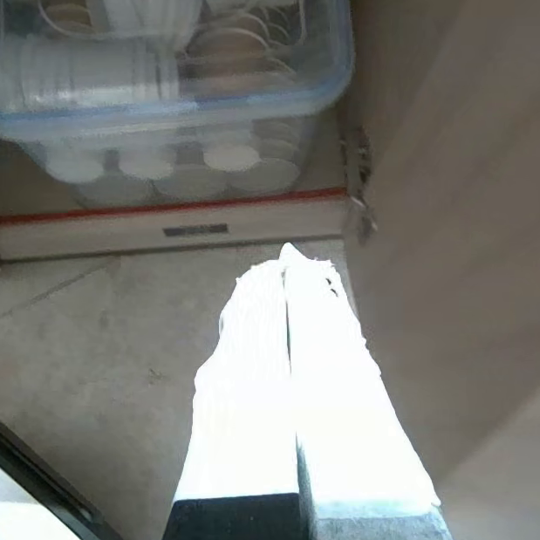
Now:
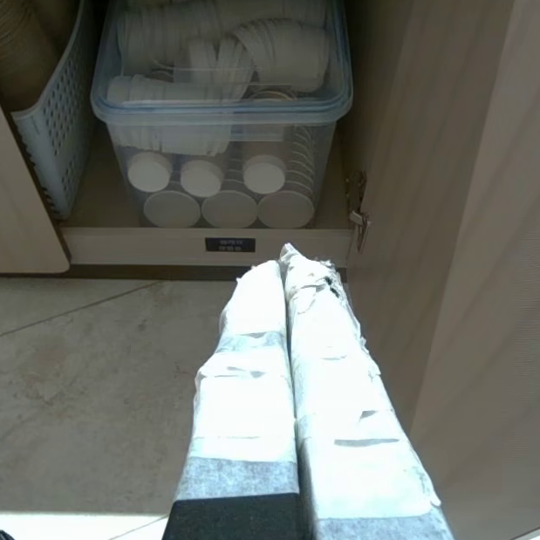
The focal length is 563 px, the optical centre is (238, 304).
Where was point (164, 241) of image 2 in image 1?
[112, 229]
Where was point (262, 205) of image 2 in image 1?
[232, 175]
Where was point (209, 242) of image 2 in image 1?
[169, 231]
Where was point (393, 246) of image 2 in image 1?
[411, 295]
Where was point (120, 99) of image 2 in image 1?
[9, 97]
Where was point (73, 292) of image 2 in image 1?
[14, 282]
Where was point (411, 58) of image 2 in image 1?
[456, 78]
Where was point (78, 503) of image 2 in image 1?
hidden
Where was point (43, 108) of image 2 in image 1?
out of view
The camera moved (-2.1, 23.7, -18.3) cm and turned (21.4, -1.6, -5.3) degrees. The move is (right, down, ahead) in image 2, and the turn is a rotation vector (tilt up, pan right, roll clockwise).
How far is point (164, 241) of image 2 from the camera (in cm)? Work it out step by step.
In image 1: (112, 229)
Lens distortion: small
Corrected for the turn = (112, 229) rotated by (-21.4, 1.6, 5.3) degrees = (124, 431)
Disparity in y = 431 - 241 = 190 px
Pixels from centre = 431 - 304 = 127 px
Depth = (focal length * move down - pixels from centre * move ahead) / disparity = (563 * 23.7 - 127 * (-18.3)) / 190 = (13343.1 - (-2324.1)) / 190 = 15667.2 / 190 = 82.5 cm
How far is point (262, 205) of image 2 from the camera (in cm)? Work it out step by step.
In image 1: (232, 175)
Lens distortion: small
Corrected for the turn = (232, 175) rotated by (-21.4, 1.6, 5.3) degrees = (250, 389)
Disparity in y = 389 - 205 = 184 px
Pixels from centre = 389 - 304 = 85 px
Depth = (focal length * move down - pixels from centre * move ahead) / disparity = (563 * 23.7 - 85 * (-18.3)) / 184 = (13343.1 - (-1555.5)) / 184 = 14898.6 / 184 = 81.0 cm
